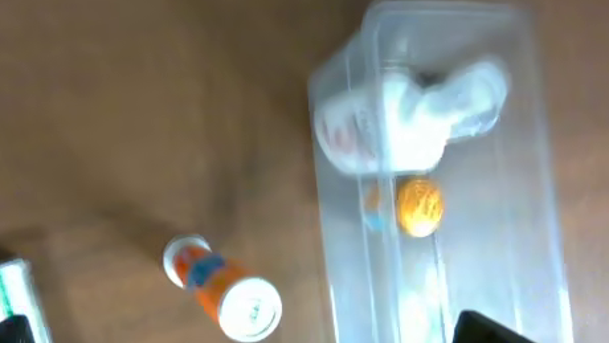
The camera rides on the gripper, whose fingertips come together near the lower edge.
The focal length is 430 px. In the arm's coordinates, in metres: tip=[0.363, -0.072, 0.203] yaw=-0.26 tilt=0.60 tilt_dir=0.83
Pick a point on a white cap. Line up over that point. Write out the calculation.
White cap: at (250, 303)
Going straight down, the gripper lands at: (153, 252)
Gap right in the image ≈ 0.028 m
Gap up in the image ≈ -0.010 m
Image right, in the arm's axes = (cos(yaw), sin(yaw)) = (cos(-0.26), sin(-0.26)) = (0.966, -0.257)
Image up, in the arm's axes = (-sin(yaw), cos(yaw)) = (0.257, 0.966)
Move = gap right * image right + gap up * image up = 0.028 * (0.966, -0.257) + (-0.010) * (0.257, 0.966) = (0.024, -0.017) m
Target = tip + move = (0.363, -0.072) + (0.024, -0.017) = (0.387, -0.089) m
Distance to move = sqrt(0.024^2 + (-0.017)^2) = 0.029 m
Lined up already (within 0.02 m)? 0.029 >= 0.02, so no
